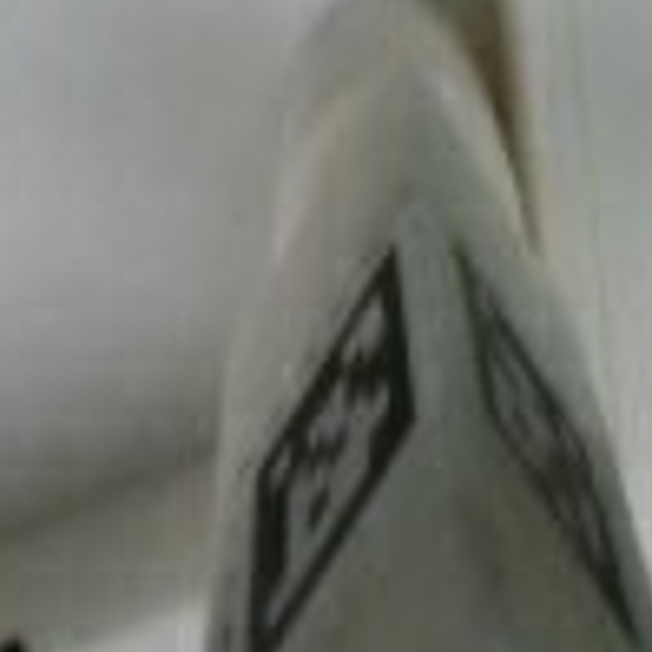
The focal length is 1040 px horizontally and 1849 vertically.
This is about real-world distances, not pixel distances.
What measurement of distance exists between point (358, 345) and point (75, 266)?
77 mm

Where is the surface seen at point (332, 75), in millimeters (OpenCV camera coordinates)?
(1, -19, 137)

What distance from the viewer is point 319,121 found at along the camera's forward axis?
0.13 m

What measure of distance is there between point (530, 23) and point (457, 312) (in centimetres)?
4.5

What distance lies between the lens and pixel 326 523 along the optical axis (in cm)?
8.6

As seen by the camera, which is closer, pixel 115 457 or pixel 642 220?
pixel 642 220

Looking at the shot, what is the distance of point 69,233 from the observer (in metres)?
0.16

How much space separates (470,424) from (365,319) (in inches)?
0.84

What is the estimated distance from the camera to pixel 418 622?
0.228 feet

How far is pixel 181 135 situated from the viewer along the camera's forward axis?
0.16 meters

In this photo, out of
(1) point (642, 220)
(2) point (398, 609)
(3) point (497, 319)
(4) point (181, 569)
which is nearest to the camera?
(2) point (398, 609)

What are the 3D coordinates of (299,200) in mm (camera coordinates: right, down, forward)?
(-3, -9, 130)

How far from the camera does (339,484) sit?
0.09 m

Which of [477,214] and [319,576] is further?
[477,214]

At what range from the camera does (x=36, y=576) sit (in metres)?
0.16

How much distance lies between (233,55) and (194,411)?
34 mm

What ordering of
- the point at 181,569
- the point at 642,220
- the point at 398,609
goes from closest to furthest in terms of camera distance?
the point at 398,609
the point at 642,220
the point at 181,569

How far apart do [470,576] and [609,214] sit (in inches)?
2.83

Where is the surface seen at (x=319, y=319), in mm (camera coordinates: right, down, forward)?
(-1, 0, 106)

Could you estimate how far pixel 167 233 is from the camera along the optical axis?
0.523ft

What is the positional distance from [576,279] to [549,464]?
0.05 metres

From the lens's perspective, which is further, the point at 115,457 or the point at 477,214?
the point at 115,457

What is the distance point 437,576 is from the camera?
70 millimetres
